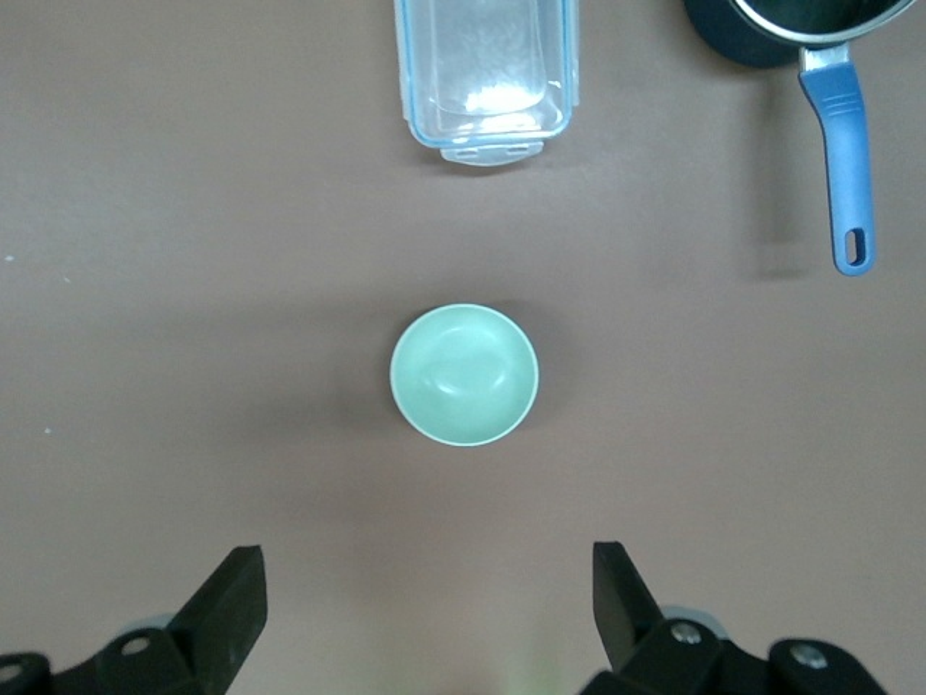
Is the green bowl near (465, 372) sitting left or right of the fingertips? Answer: Right, I think.
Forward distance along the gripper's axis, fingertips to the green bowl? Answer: Roughly 39.5 cm ahead of the tips.
